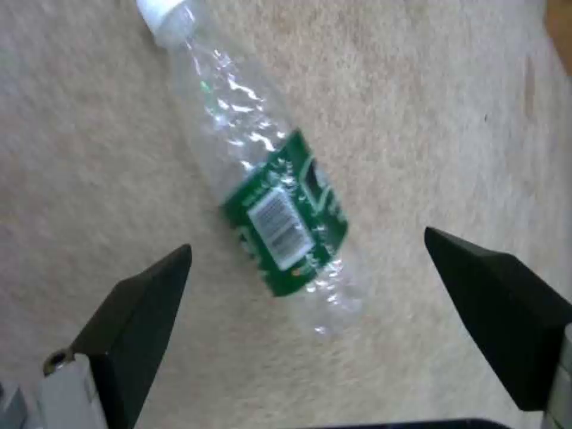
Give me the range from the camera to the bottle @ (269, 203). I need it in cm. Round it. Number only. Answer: 15
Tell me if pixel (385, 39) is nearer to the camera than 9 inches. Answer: No
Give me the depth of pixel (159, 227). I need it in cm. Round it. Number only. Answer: 17
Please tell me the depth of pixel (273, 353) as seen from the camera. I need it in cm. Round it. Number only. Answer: 21
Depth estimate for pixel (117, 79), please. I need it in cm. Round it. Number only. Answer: 16
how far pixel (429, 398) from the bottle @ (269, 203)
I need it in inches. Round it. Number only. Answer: 12
